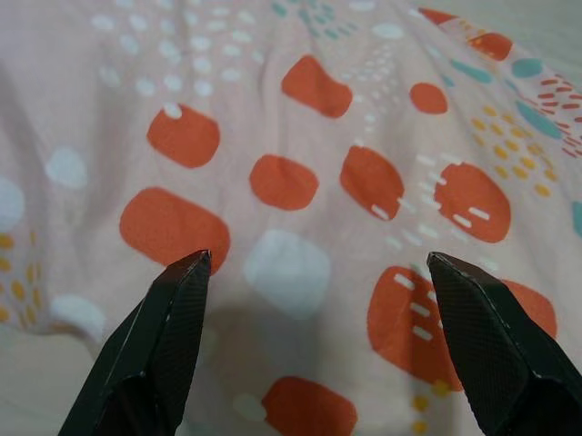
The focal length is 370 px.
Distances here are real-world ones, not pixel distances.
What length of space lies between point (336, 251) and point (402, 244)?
26 millimetres

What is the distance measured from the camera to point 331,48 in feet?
0.55

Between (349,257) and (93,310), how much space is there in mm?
83

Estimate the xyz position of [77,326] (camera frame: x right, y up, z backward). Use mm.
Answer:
(-69, -36, -119)

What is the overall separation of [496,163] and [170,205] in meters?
0.14

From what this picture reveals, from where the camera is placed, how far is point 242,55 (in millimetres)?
144

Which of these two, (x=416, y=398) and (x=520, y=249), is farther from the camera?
(x=520, y=249)

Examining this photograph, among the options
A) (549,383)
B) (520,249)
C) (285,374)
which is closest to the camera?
(549,383)

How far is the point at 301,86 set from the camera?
146 millimetres

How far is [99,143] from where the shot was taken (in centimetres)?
12.0

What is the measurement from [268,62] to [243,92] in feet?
0.06

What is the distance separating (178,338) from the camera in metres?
0.08

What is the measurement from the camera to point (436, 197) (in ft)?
0.47

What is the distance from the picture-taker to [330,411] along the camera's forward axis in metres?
0.12

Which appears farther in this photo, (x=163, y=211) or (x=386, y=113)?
(x=386, y=113)

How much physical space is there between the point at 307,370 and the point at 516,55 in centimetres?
25.7

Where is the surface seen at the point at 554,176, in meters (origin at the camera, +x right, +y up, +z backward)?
(0.122, 0.017, -0.173)

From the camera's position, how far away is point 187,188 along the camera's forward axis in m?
0.12

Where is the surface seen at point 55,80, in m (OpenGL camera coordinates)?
(-0.075, 0.042, -0.118)

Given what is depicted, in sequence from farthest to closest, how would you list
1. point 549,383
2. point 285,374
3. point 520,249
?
point 520,249, point 285,374, point 549,383

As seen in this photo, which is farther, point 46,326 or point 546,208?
point 546,208

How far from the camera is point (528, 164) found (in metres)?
0.17

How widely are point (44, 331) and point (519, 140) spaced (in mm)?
216
